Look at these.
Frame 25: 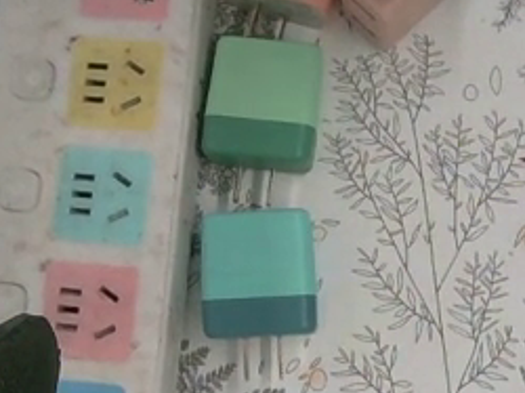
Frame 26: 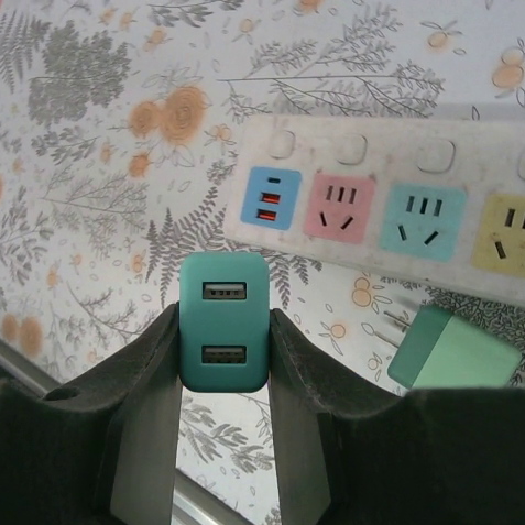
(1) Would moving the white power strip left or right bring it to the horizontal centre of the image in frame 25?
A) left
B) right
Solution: B
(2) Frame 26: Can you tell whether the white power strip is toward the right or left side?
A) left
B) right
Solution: B
